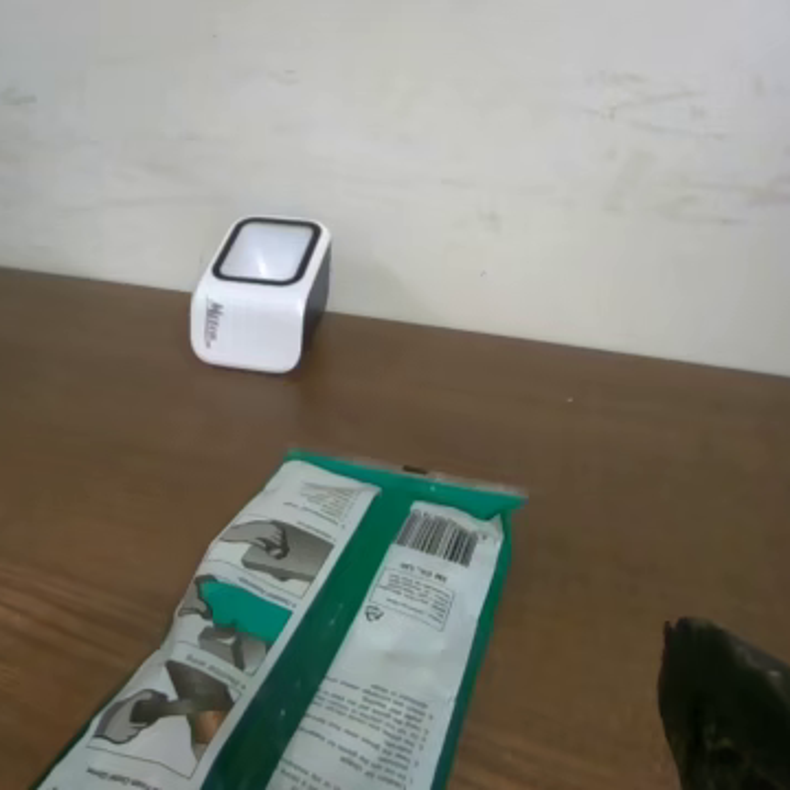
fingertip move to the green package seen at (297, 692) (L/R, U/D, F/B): 0.0 centimetres to the right, 14.9 centimetres down and 13.1 centimetres forward.
